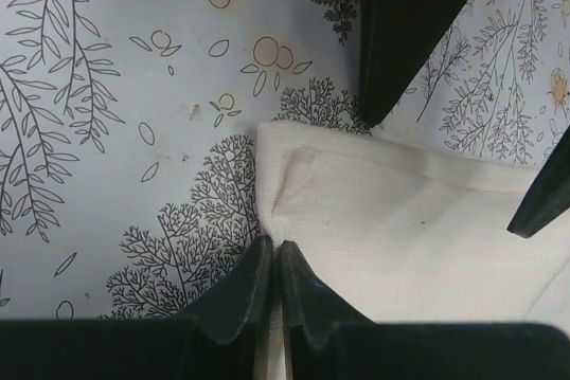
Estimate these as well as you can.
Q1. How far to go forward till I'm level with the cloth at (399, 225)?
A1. It's 24 millimeters.

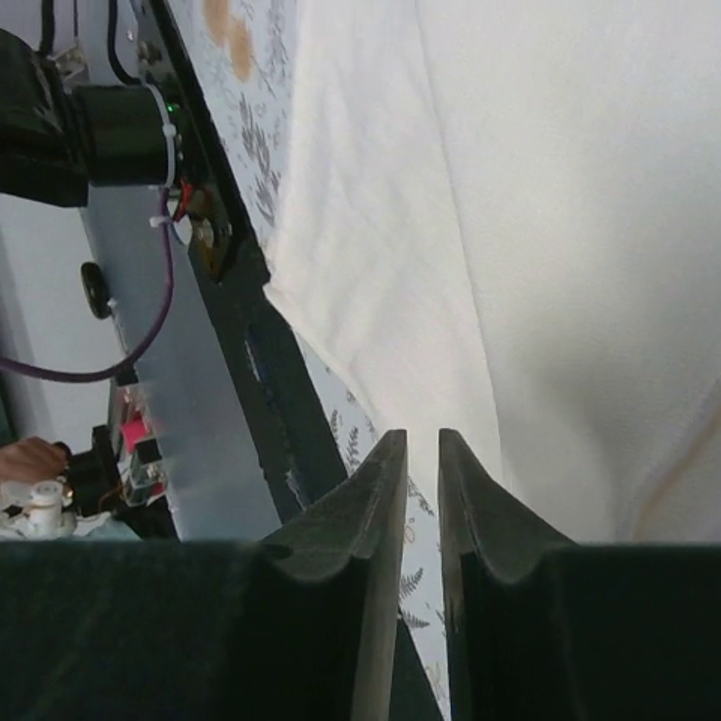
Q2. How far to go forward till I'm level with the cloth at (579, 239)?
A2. It's 46 millimeters.

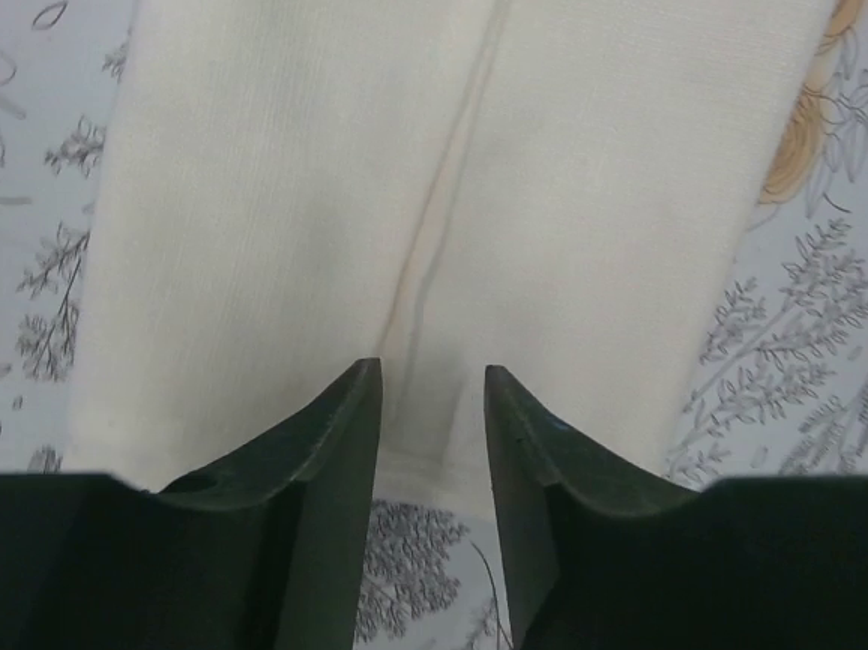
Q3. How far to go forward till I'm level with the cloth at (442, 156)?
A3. It's 48 millimeters.

